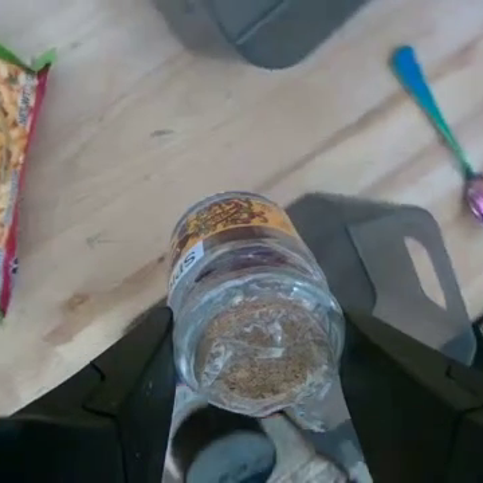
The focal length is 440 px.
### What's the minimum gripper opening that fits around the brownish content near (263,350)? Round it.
3 centimeters

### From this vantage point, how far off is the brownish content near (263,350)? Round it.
9 centimeters

